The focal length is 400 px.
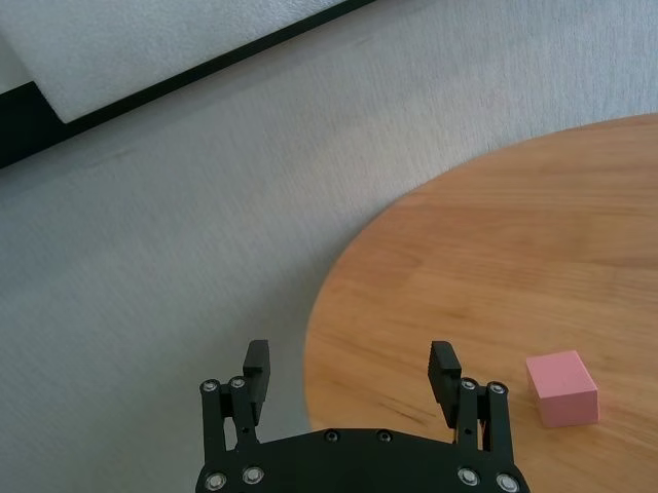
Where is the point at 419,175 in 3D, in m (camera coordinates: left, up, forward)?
(-0.134, 0.106, 0.565)

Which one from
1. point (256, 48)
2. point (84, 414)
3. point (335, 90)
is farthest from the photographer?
point (84, 414)

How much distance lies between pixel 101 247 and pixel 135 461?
33.3cm

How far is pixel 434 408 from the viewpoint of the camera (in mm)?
282

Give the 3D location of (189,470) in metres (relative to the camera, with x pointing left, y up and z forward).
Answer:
(0.208, -0.341, 0.618)

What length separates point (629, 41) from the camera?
1.962 feet

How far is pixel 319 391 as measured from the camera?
1.090ft

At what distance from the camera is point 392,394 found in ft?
0.997

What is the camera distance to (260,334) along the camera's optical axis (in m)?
0.572

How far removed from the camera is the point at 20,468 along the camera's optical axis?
1.695ft

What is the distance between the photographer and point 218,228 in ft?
1.624

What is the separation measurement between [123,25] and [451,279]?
1.255ft

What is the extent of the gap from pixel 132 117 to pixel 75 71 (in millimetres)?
65

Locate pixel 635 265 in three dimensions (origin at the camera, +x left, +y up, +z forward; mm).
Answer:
(-249, -12, 318)

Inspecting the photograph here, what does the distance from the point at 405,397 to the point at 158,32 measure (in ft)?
1.266

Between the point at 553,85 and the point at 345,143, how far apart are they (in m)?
0.333

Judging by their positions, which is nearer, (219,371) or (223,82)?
(223,82)

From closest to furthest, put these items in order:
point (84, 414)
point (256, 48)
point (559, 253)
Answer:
point (559, 253) → point (256, 48) → point (84, 414)

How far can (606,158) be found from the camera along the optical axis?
0.455 meters

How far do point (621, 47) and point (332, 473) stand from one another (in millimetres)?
756

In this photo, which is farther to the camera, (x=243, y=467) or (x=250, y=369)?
(x=250, y=369)

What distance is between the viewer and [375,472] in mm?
99
